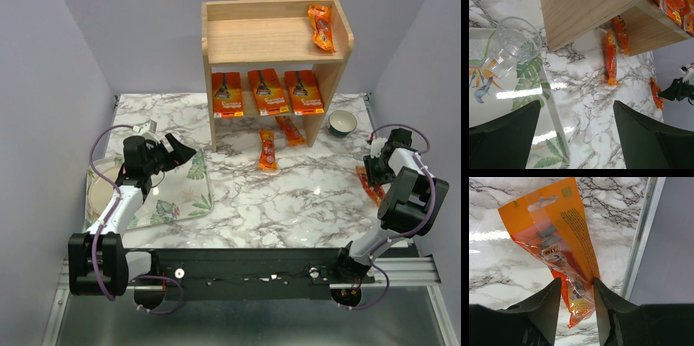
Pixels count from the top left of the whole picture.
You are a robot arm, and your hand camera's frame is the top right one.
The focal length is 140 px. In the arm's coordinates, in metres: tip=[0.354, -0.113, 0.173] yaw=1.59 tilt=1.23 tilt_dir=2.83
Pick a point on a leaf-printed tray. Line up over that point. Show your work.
Leaf-printed tray: at (522, 95)
Spot straight below the gripper: (524, 110)
Gap right in the picture: about -0.009 m
Gap up in the picture: about 0.026 m
Picture right, in the arm's axes = (cos(yaw), sin(yaw)) = (cos(1.59), sin(1.59)) = (-0.019, 1.000)
Picture up, in the arm's axes = (-sin(yaw), cos(yaw)) = (-1.000, -0.019)
Move = gap right * picture right + gap up * picture up = -0.009 * (-0.019, 1.000) + 0.026 * (-1.000, -0.019) = (-0.026, -0.009) m
Target = tip + move = (0.354, -0.113) + (-0.026, -0.009) = (0.328, -0.122) m
Distance to move = sqrt((-0.026)^2 + (-0.009)^2) = 0.028 m
Already lined up (within 0.02 m)? 0.028 >= 0.02, so no
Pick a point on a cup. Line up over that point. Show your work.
Cup: at (516, 39)
Spot straight below the gripper: (524, 110)
Gap right in the picture: about -0.037 m
Gap up in the picture: about 0.122 m
Picture right, in the arm's axes = (cos(yaw), sin(yaw)) = (cos(1.59), sin(1.59)) = (-0.019, 1.000)
Picture up, in the arm's axes = (-sin(yaw), cos(yaw)) = (-1.000, -0.019)
Move = gap right * picture right + gap up * picture up = -0.037 * (-0.019, 1.000) + 0.122 * (-1.000, -0.019) = (-0.121, -0.039) m
Target = tip + move = (0.354, -0.113) + (-0.121, -0.039) = (0.233, -0.152) m
Distance to move = sqrt((-0.121)^2 + (-0.039)^2) = 0.127 m
Already lined up (within 0.02 m)? 0.127 >= 0.02, so no
